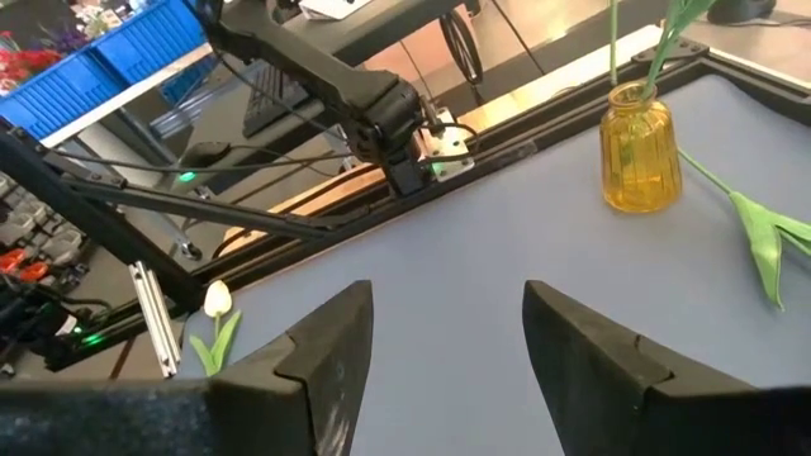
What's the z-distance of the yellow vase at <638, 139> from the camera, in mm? About 338mm from the camera.
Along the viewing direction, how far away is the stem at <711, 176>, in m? 0.36m, roughly.
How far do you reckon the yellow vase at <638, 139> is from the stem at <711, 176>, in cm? roughly 8cm
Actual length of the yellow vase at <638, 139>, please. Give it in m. 0.11m end to end.
